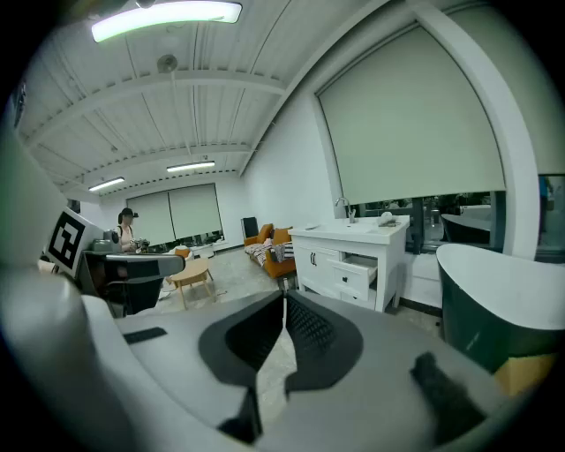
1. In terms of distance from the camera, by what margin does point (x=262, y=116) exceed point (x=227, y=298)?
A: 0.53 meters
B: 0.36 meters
A
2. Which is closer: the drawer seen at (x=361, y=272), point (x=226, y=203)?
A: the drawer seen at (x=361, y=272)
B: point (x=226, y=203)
A
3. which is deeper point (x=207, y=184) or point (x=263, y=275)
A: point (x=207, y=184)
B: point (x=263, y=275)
A
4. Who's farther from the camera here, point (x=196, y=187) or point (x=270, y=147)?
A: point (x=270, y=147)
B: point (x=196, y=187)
B
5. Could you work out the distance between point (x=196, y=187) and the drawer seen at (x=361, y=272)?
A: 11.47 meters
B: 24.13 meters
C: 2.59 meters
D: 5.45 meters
D
